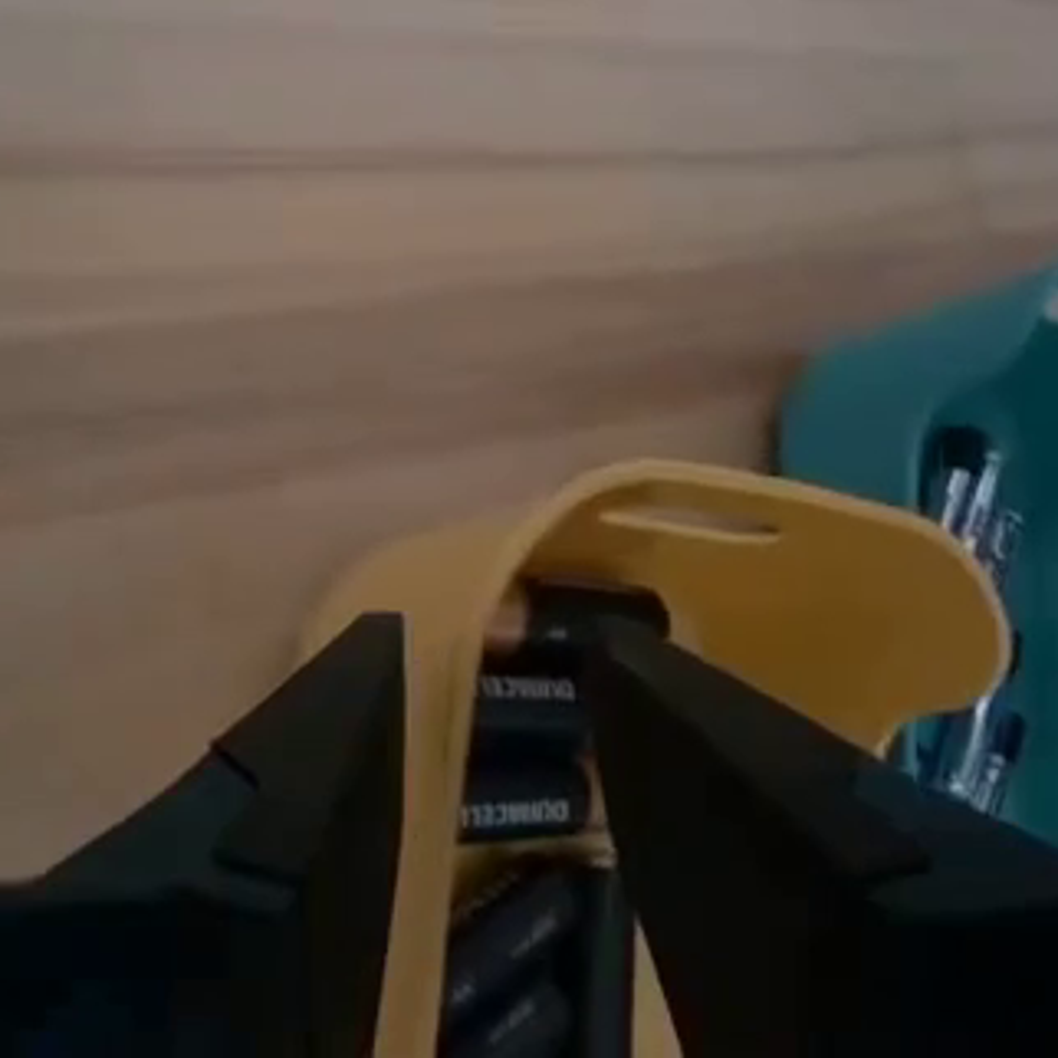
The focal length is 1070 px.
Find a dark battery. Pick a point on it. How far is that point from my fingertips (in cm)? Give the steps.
Where the fingertips would meet: pixel (493, 662), depth ≈ 11.0 cm
Dark battery: pixel (524, 915), depth ≈ 16.9 cm
Ahead = object depth - fingertip depth = 16.9 - 11.0 = 5.9 cm
Right of the fingertips ≈ 1.0 cm
Down from the fingertips ≈ 5.1 cm
Total distance = √(ahead² + right² + down²) = √(5.9² + 1.0² + 5.1²) = 7.9 cm
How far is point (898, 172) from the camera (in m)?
0.258
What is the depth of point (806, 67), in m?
0.243
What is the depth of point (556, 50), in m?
0.203
